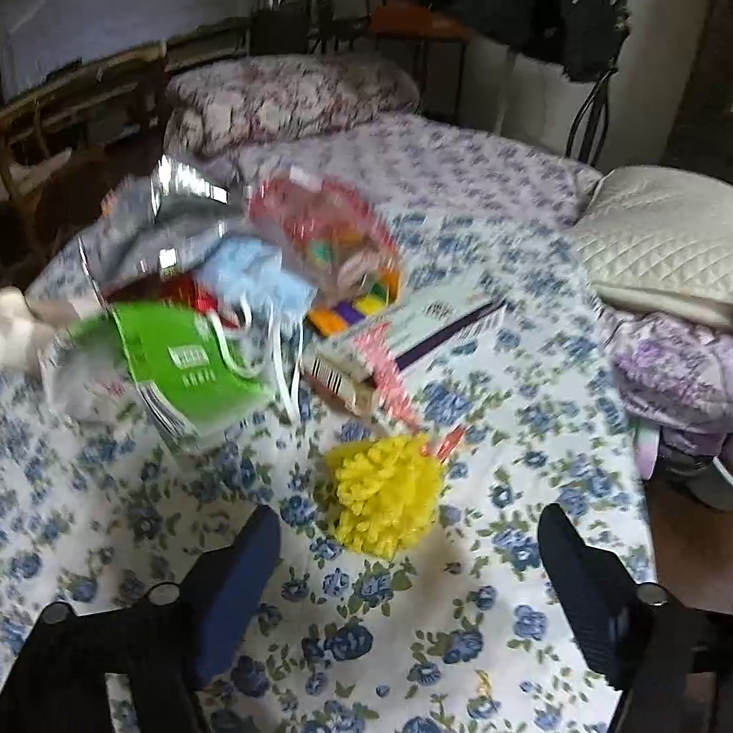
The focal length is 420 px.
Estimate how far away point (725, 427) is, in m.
0.350
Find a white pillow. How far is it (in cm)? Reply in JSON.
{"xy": [692, 253], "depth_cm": 38.1}
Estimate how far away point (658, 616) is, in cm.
6.2
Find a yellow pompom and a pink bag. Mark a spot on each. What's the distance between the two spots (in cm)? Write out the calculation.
Yellow pompom: at (385, 493), depth ≈ 13.2 cm
Pink bag: at (327, 232), depth ≈ 18.1 cm
Gap across the image ≈ 11.3 cm
Depth gap = 18.1 − 13.2 = 4.9 cm
Straight-line distance = √(gap across the image² + depth gap²) = √(11.3² + 4.9²) = 12.3 cm
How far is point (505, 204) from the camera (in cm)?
76.7
